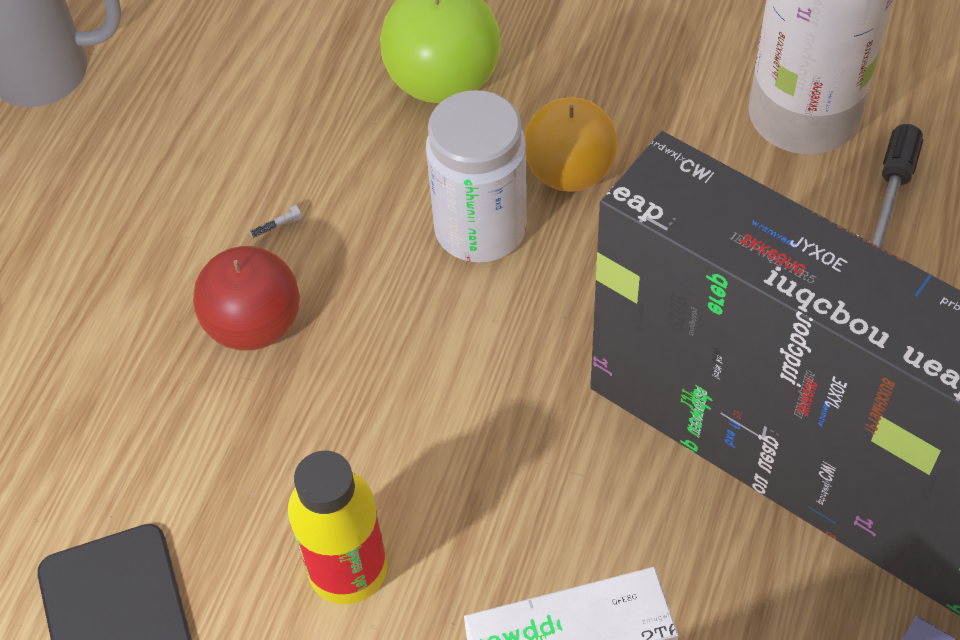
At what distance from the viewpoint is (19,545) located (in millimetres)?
902

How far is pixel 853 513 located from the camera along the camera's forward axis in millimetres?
849

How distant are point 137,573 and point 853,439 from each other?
1.330 feet

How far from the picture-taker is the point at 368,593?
0.87 meters

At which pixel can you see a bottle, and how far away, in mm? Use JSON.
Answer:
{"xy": [337, 529], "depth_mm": 802}

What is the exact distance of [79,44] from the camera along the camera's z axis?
1075 mm

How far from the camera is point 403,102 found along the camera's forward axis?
3.515 feet

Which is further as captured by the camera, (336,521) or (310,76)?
(310,76)

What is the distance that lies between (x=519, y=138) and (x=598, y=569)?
0.26 metres

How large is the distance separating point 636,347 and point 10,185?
0.46 metres

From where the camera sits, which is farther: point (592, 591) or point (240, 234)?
point (240, 234)

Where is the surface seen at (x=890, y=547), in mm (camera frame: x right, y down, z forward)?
(226, 125, 851)

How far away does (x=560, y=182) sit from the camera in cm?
99.6

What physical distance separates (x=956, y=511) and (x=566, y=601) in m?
0.22

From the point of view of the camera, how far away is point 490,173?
0.92 m

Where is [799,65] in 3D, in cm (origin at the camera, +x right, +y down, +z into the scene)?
(20.0, -15.9, 96.7)

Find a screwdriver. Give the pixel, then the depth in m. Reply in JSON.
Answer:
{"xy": [897, 171], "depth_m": 1.003}

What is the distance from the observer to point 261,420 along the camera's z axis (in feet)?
3.09
